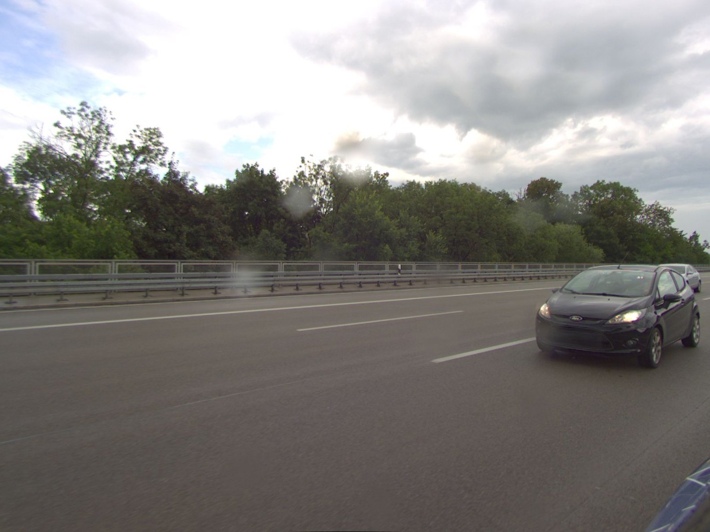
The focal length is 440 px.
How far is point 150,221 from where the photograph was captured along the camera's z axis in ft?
91.4

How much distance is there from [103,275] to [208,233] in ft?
34.9

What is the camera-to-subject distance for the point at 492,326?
10.1 meters

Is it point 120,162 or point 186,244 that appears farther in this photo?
point 120,162

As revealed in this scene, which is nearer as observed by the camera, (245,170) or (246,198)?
(245,170)

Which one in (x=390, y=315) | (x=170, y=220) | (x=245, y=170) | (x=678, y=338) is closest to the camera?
(x=678, y=338)

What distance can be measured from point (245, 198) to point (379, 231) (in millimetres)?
20433

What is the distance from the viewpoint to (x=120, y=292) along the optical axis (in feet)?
61.3

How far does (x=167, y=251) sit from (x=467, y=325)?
61.5 feet

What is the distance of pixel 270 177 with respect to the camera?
50.6 meters

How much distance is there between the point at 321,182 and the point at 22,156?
43.1m

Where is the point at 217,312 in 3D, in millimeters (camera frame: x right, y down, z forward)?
(-3829, 1254, 12185)

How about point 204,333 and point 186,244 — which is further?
point 186,244

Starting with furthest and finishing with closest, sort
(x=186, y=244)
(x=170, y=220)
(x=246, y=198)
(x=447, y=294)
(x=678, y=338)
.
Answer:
1. (x=246, y=198)
2. (x=186, y=244)
3. (x=170, y=220)
4. (x=447, y=294)
5. (x=678, y=338)

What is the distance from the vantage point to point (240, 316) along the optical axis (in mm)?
11394

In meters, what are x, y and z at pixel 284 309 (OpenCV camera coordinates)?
(-2.10, 1.23, 13.07)

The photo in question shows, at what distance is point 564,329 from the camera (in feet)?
22.6

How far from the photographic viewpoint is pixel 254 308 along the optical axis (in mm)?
13246

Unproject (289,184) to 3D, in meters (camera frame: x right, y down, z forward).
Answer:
(-5.84, -7.03, 39.28)

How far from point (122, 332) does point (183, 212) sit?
1964 cm

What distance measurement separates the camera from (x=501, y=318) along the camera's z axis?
11439mm

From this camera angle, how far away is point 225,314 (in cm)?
1176

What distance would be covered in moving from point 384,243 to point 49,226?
1947cm
